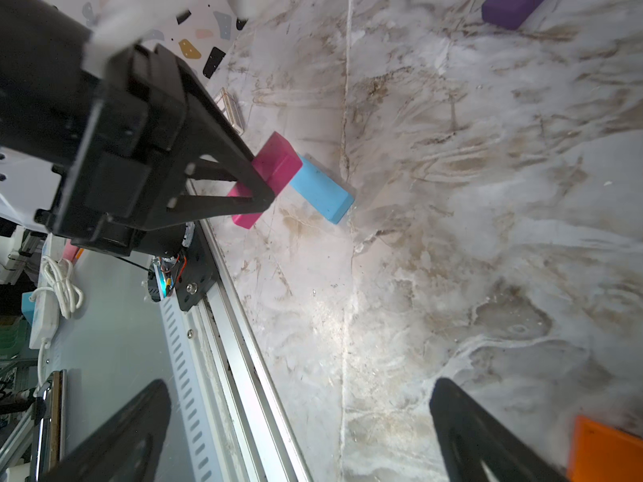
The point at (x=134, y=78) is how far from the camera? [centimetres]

9.2 centimetres.

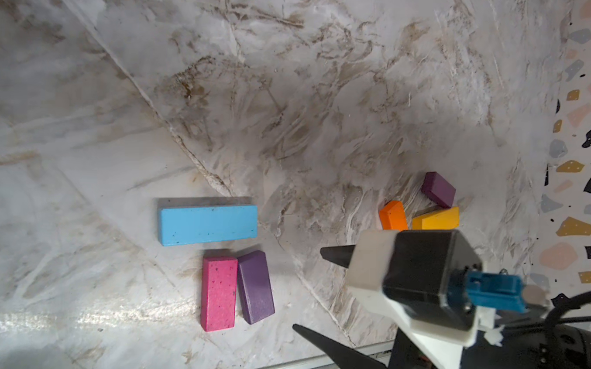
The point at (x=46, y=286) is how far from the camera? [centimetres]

18.2 centimetres.

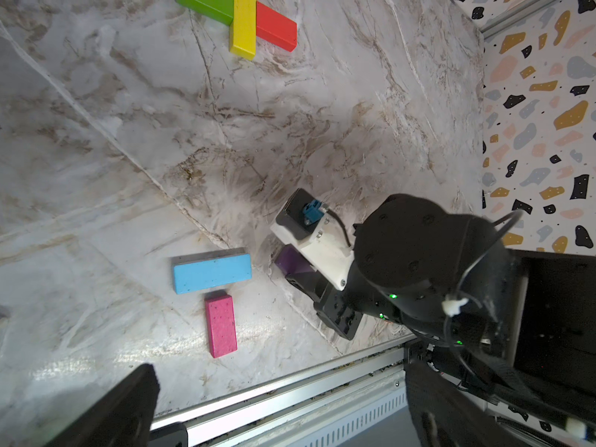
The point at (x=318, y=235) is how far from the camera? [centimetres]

23.0 centimetres.

